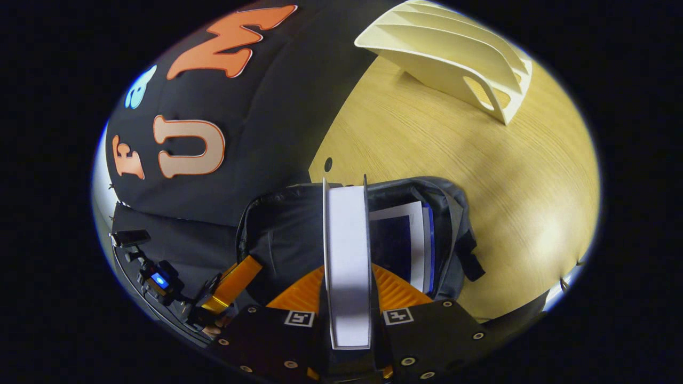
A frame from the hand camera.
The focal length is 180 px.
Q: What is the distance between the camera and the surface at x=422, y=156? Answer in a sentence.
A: The surface at x=422, y=156 has a depth from the camera of 11.4 inches.
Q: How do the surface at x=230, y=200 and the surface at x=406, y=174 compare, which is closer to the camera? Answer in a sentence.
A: Measured from the camera, the closer of the surface at x=230, y=200 and the surface at x=406, y=174 is the surface at x=406, y=174.
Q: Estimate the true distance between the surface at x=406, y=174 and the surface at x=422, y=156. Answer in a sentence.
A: Measured point to point, the surface at x=406, y=174 and the surface at x=422, y=156 are 2.1 inches apart.
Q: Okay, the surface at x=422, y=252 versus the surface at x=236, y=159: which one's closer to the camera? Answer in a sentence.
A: Between the surface at x=236, y=159 and the surface at x=422, y=252, the nearer to the camera turns out to be the surface at x=422, y=252.
